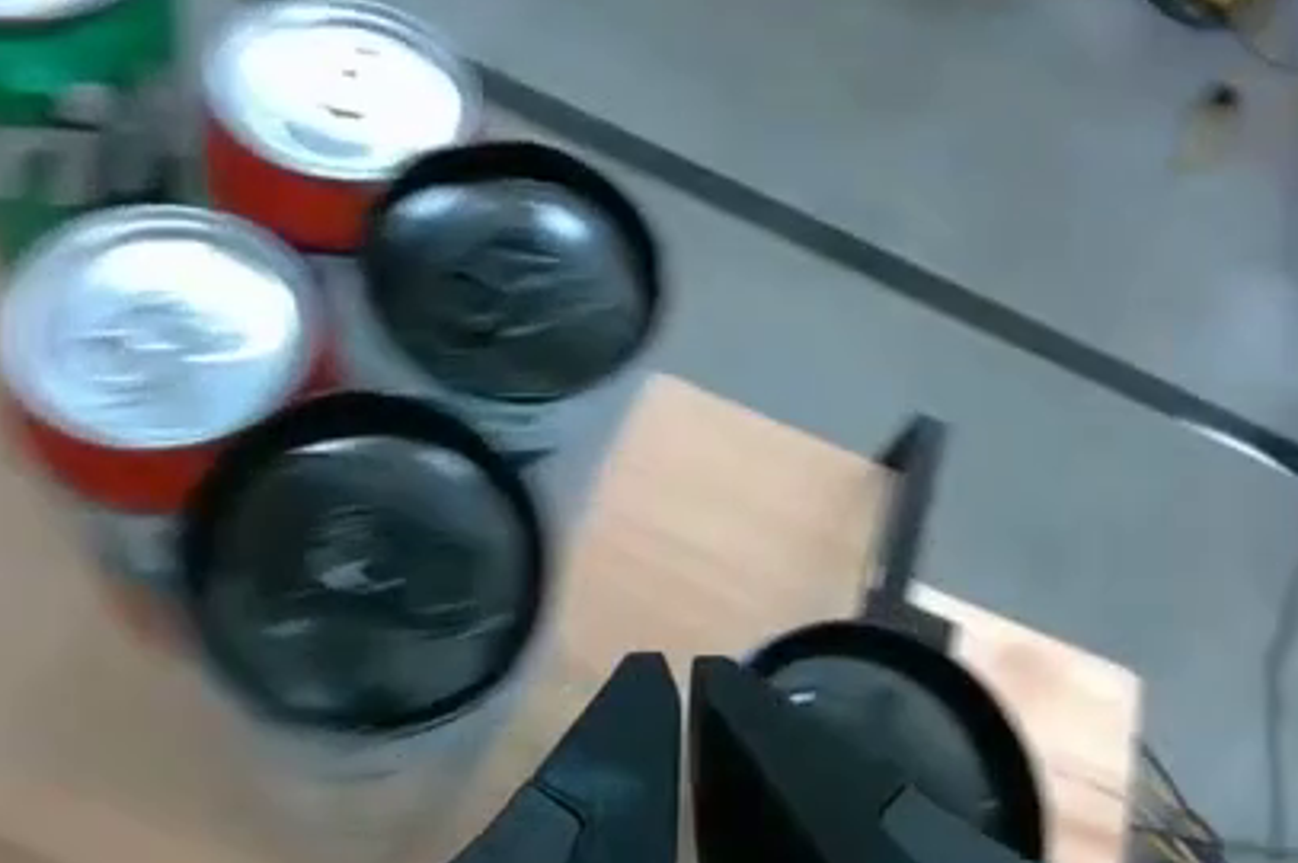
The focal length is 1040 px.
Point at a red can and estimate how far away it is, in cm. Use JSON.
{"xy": [158, 305], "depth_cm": 19.5}
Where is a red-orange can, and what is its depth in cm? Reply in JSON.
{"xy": [343, 91], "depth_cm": 22.6}
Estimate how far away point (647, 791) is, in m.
0.074
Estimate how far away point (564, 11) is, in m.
1.847
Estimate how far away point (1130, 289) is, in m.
1.860
